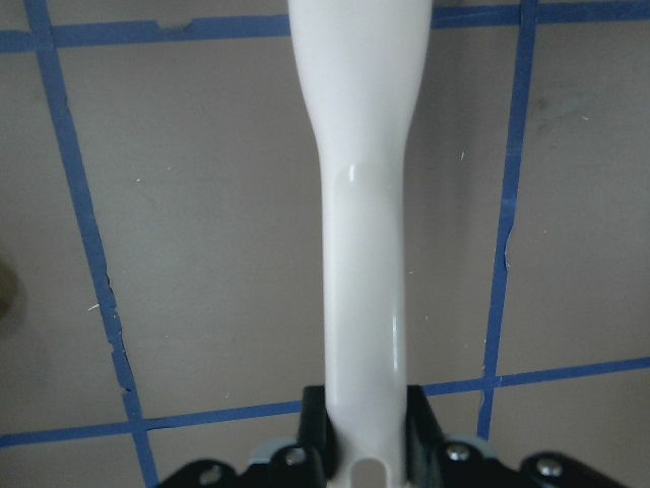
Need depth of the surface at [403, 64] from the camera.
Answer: I'd say 13.7 cm.
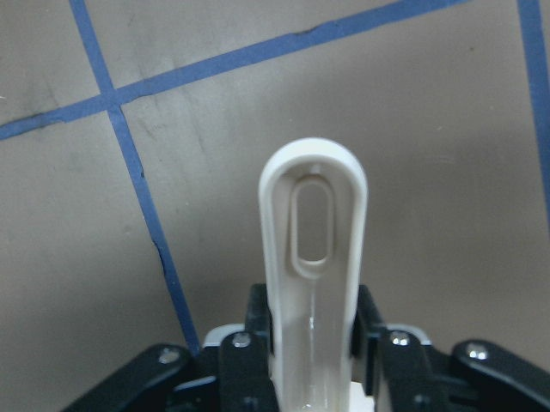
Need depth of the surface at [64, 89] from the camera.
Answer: I'd say 25.8 cm.
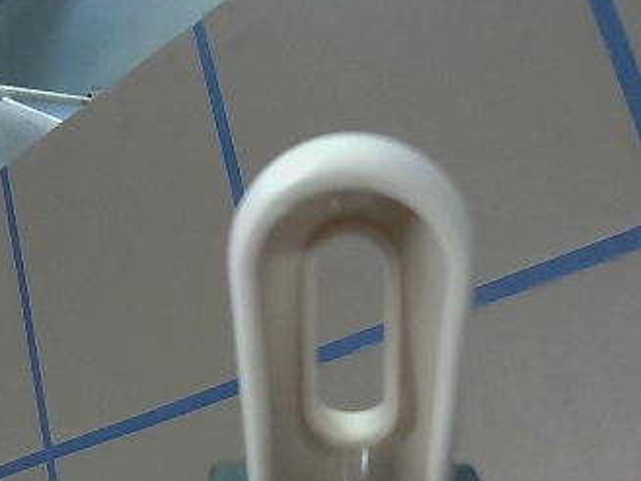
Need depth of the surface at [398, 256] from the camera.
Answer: I'd say 12.2 cm.
